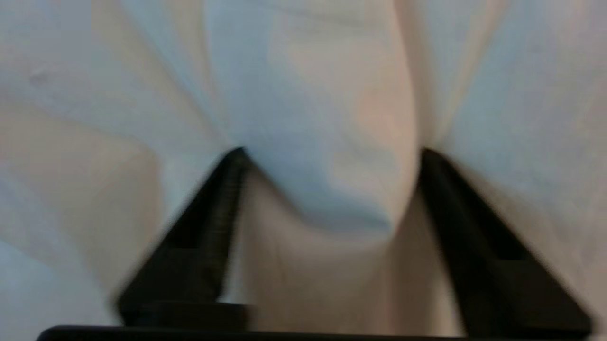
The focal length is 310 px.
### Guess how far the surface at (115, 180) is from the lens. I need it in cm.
14.8

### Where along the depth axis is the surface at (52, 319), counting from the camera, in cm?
15.6

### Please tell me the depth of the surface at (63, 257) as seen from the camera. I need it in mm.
149

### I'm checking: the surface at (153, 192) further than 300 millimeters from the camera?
no

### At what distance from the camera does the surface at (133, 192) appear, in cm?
14.6

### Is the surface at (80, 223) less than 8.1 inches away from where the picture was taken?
yes

